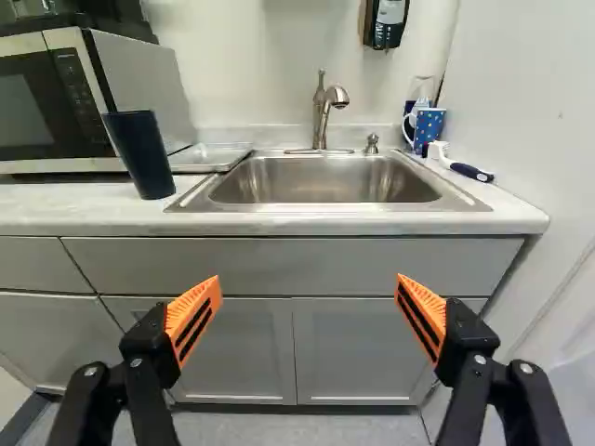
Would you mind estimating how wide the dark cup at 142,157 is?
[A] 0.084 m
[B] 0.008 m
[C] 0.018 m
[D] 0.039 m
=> A
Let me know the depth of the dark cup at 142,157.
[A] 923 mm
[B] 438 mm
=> B
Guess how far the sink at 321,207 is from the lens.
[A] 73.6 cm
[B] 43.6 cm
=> B
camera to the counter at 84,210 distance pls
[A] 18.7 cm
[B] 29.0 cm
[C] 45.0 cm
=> C
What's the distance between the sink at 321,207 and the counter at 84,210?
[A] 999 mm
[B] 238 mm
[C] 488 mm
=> C
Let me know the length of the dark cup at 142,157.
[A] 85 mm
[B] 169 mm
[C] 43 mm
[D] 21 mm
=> B
